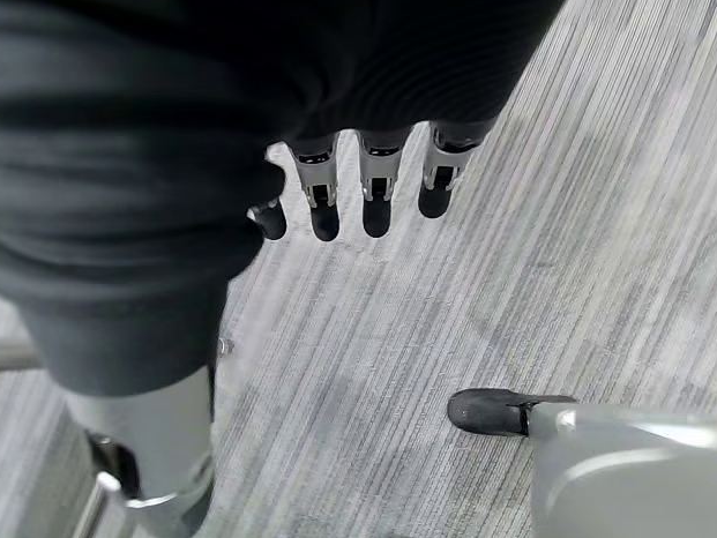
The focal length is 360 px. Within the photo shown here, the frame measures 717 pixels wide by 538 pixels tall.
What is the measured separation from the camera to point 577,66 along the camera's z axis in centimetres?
62.4

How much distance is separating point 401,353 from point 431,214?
44.2 cm

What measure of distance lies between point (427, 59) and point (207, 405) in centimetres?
8.4

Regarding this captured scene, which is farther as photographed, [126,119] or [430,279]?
[430,279]

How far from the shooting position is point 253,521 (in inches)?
23.57

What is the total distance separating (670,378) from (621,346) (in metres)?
0.07

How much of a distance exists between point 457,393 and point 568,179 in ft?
1.25

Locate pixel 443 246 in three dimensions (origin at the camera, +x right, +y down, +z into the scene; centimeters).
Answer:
(14.0, -3.6, 61.4)

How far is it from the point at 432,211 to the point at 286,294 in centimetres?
48.4

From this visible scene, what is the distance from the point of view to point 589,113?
614mm

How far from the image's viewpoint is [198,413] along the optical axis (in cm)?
7.2

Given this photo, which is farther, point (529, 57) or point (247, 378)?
point (247, 378)

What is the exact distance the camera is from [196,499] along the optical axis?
80 millimetres

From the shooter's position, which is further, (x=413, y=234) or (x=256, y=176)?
(x=413, y=234)

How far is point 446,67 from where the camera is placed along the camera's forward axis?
0.249 feet

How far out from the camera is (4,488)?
686 millimetres

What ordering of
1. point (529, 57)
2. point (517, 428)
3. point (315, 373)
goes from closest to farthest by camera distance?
point (529, 57) < point (517, 428) < point (315, 373)

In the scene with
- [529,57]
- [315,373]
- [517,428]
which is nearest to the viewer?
[529,57]

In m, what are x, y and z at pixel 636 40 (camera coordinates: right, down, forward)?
(0.441, -0.362, 0.617)

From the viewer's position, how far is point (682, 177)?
1.927 ft

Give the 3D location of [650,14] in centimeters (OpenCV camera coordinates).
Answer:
(46.7, -40.8, 61.9)

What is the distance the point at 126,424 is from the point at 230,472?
670mm

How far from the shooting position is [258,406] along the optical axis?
2.041 ft
